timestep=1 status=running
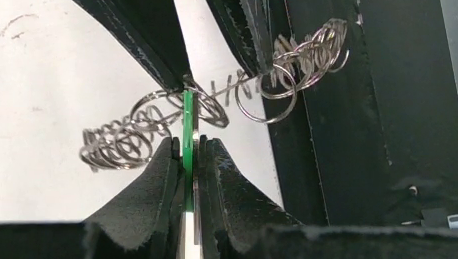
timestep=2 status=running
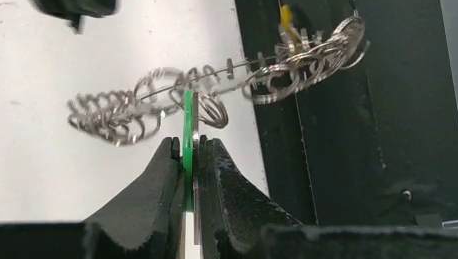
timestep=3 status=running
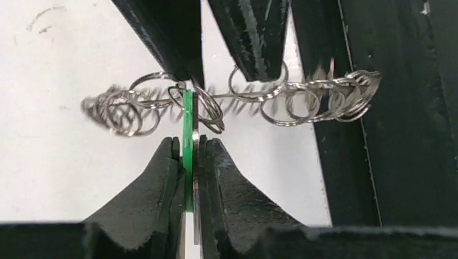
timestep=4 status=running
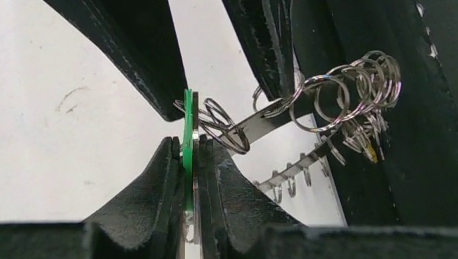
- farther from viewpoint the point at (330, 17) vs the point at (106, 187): the point at (106, 187)
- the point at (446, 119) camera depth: 31.6 cm
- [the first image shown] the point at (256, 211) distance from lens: 8.5 cm
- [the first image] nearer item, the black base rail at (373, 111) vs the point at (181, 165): the point at (181, 165)
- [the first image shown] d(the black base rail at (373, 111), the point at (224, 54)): 14.4 cm
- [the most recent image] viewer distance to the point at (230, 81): 37.7 cm
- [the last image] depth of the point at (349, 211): 34.0 cm
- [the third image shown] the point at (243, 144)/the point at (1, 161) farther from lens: the point at (1, 161)
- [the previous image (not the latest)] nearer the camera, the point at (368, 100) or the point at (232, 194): the point at (232, 194)
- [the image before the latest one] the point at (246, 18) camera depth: 12.0 cm
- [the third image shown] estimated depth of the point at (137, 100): 38.9 cm
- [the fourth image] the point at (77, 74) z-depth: 43.8 cm
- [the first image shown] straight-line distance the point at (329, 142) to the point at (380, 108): 5.4 cm
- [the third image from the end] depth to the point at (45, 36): 39.8 cm
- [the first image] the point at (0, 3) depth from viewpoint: 42.4 cm
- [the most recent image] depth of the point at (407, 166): 32.5 cm
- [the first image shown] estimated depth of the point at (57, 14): 41.8 cm
